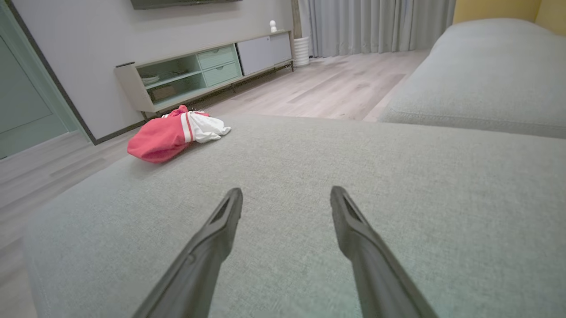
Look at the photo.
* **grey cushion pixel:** x=375, y=159
